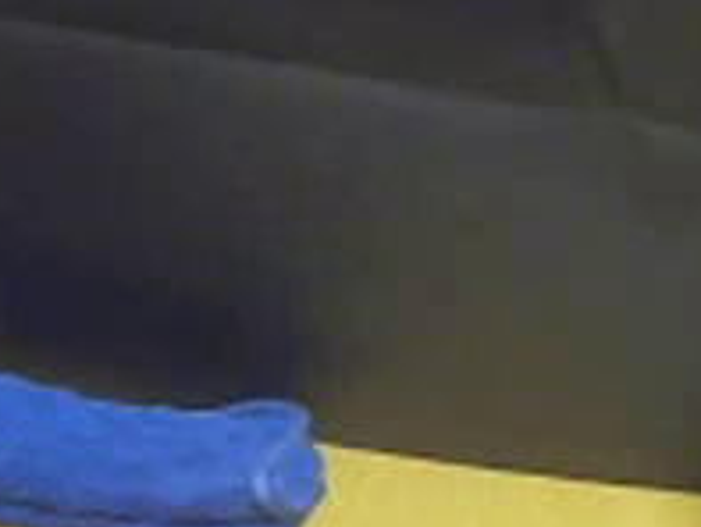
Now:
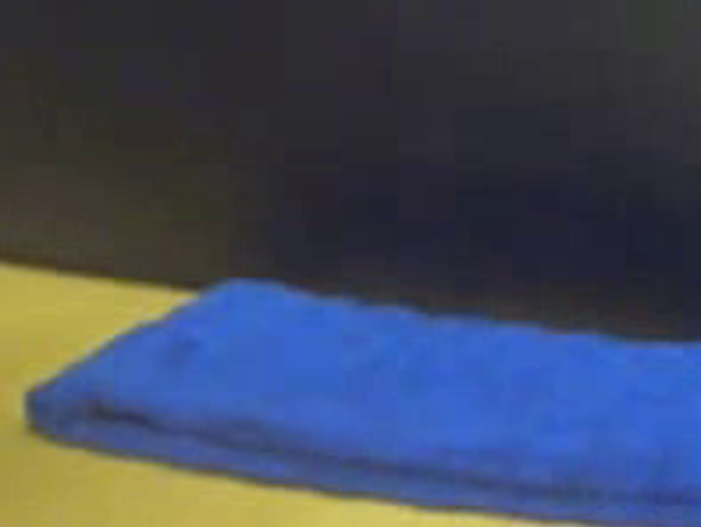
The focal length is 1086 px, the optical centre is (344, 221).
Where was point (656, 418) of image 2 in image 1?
[74, 452]
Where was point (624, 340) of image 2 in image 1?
[75, 395]
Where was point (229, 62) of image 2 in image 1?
out of view
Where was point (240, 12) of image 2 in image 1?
out of view
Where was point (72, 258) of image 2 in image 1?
out of view
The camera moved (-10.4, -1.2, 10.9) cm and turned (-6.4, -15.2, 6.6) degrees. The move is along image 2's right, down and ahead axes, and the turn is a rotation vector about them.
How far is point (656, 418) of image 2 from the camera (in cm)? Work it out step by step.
In image 1: (74, 452)
Lens distortion: too large to triangulate
Estimated depth ~ 38.6 cm
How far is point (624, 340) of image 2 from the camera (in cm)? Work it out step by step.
In image 1: (75, 395)
Lens distortion: too large to triangulate
Estimated depth ~ 45.7 cm
